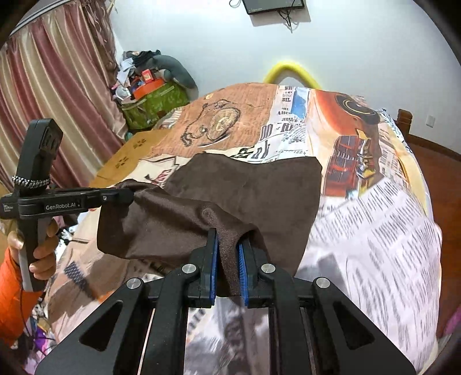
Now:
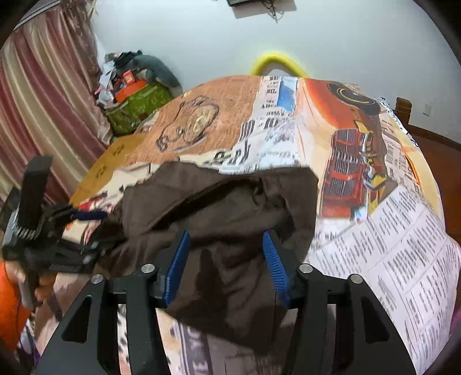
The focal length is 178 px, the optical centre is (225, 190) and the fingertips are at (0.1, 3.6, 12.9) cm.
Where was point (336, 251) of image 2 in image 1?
[335, 218]
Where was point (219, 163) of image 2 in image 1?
[244, 157]
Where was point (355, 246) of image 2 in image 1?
[349, 216]
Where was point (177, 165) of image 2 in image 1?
[210, 156]
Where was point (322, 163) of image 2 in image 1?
[326, 158]
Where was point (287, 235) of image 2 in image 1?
[299, 207]
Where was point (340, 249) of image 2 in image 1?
[338, 218]
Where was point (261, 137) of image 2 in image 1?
[279, 138]
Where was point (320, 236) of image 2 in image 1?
[323, 208]
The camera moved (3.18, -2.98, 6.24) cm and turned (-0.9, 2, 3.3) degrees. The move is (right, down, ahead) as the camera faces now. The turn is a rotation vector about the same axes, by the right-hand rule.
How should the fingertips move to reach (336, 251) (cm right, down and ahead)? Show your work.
Same point in image 1: (335, 218)
Lens distortion: too large to triangulate
Estimated depth ≈ 12.9 cm
Right of the camera ≈ 9.9 cm
Down from the camera ≈ 5.4 cm
Offset = (right, down, depth) - fingertips = (9.9, 5.4, 12.9) - (0.1, 3.6, 12.9) = (9.8, 1.8, 0.0) cm
Between the fingers? no
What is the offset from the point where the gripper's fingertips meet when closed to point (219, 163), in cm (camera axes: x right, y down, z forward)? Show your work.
Same point in image 1: (244, 157)
Lens distortion: small
With the camera's turn undone = (244, 157) rotated by (0.9, -2, -3.3) degrees = (236, 153)
Disparity in x = 236 - 219 = 17 px
Pixels from centre = 236 - 225 = 11 px
Depth = (focal length · move right - pixels from centre · move ahead) / disparity = (178 · 3.18 - 11 · 6.24) / 17 = (566.04 - 68.64) / 17 = 497.4 / 17 = 29.3 cm
Right of the camera = (x - centre x) · depth / focal length = (219 - 225) · 29.3 / 178 = -1.0 cm
Down from the camera = (y - centre y) · depth / focal length = (163 - 190) · 29.3 / 178 = -4.4 cm
Offset = (right, down, depth) - fingertips = (-1.0, -4.4, 29.3) - (0.1, 3.6, 12.9) = (-1.1, -8.0, 16.4) cm
Between the fingers? no
